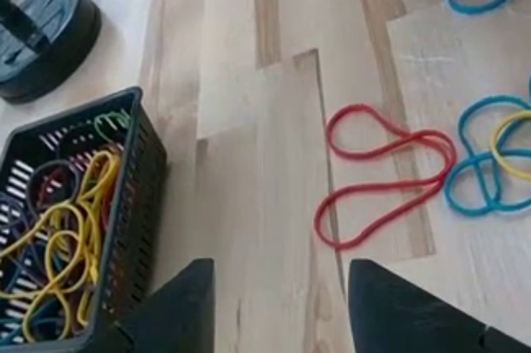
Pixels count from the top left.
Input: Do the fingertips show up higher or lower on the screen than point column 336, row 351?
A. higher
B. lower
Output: A. higher
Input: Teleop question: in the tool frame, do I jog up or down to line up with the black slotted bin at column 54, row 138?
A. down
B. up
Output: A. down
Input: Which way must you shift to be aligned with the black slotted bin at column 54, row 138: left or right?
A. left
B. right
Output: A. left
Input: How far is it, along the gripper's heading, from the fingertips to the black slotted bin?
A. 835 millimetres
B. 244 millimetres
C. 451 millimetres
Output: B. 244 millimetres
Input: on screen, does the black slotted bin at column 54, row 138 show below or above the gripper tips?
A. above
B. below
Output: A. above
